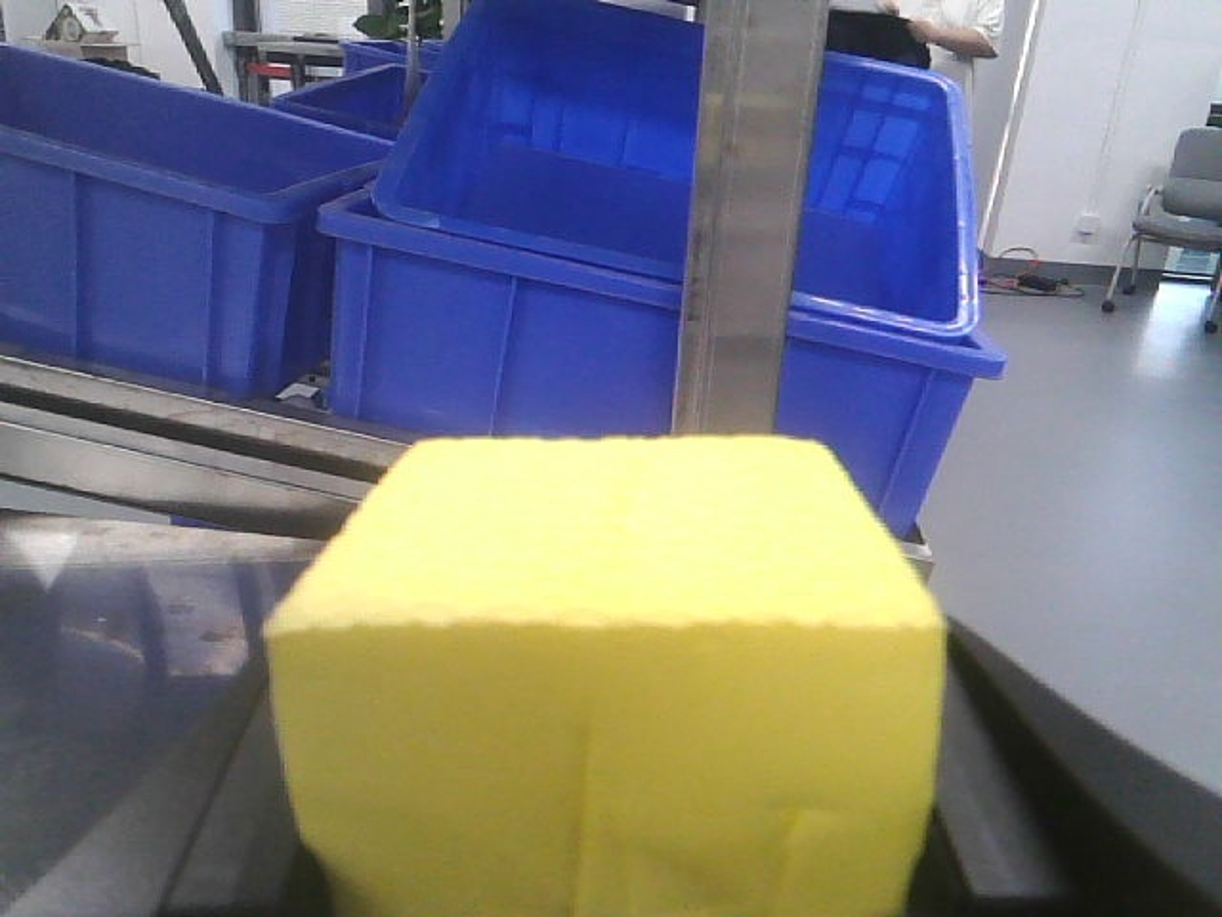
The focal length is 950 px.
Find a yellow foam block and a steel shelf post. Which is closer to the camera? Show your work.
Yellow foam block: pixel (613, 671), depth ≈ 7.2 cm
Steel shelf post: pixel (755, 211), depth ≈ 53.7 cm
Comparison: 7.2 < 53.7
Answer: yellow foam block
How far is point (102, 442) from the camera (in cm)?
67.2
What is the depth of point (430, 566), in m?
0.08
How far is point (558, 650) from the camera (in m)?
0.07
